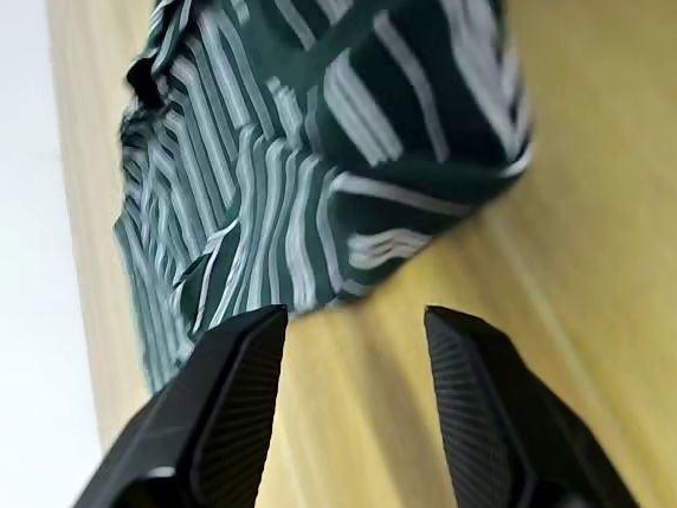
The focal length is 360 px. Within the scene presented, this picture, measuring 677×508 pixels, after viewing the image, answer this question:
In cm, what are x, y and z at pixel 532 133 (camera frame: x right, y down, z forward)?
(4.9, -3.1, 9.3)

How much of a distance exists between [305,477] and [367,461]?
0.158 feet

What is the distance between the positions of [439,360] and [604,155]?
2.35 inches

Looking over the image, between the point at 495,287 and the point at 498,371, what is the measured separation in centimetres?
4.0

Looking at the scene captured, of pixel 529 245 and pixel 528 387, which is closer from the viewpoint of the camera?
pixel 528 387

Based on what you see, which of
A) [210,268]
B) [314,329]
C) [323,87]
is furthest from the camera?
[210,268]

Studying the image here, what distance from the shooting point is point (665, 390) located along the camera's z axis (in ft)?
0.23

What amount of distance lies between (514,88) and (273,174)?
10.8 centimetres

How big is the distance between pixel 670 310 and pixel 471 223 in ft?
0.16

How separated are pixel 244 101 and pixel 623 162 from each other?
6.65 inches

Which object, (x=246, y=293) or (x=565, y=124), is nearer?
(x=565, y=124)

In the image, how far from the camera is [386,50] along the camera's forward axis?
0.324 feet

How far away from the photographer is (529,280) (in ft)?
0.30

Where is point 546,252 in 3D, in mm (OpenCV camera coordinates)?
(52, 0, 89)

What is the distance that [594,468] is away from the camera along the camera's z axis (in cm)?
4.8

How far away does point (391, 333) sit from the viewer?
12.7 cm

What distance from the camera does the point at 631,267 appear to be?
2.98 inches

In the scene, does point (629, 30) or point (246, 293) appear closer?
point (629, 30)

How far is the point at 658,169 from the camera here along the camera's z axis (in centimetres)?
7.3

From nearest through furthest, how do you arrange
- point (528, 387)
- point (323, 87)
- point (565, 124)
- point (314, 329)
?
point (528, 387) < point (565, 124) < point (323, 87) < point (314, 329)

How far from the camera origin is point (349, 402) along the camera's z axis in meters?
0.14

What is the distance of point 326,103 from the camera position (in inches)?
4.28

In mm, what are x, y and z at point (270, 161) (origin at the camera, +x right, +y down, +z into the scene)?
(-32, -43, 173)
